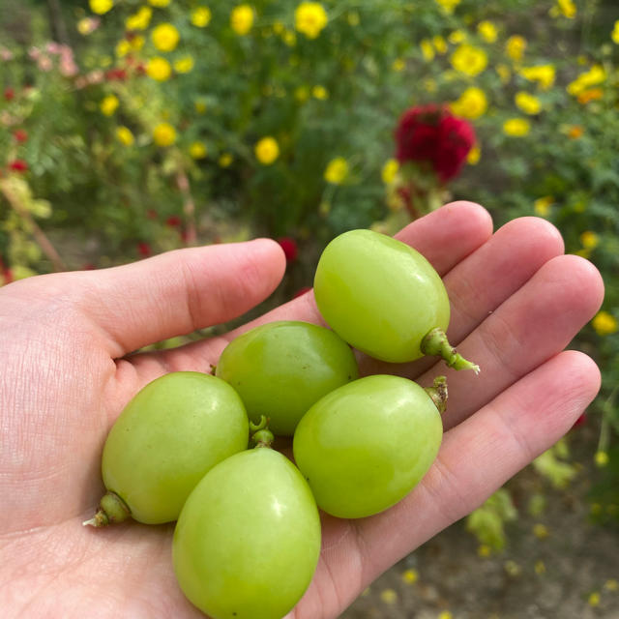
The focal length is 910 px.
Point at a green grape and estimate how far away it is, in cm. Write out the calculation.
Location: (384, 298)
Opposite edges: (326, 248), (477, 369)
Span in pixels = √((477 − 326)² + (369 − 248)²) = 193 px
True span ≈ 4.4 cm
Distance = focal length × true span / span in pixels = 910 × 4.4 / 193 = 20.7 cm
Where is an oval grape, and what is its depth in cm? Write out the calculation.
Location: (248, 538)
Opposite edges: (226, 617), (271, 449)
Span in pixels = √((271 − 226)² + (617 − 449)²) = 174 px
True span ≈ 3.5 cm
Distance = focal length × true span / span in pixels = 910 × 3.5 / 174 = 18.3 cm
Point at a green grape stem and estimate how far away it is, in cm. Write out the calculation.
Location: (445, 350)
Opposite edges: (425, 337), (478, 373)
Span in pixels = √((478 − 425)² + (373 − 337)²) = 64 px
True span ≈ 1.4 cm
Distance = focal length × true span / span in pixels = 910 × 1.4 / 64 = 19.9 cm
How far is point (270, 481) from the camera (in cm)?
18.5
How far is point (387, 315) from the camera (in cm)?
20.2
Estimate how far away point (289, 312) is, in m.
0.248
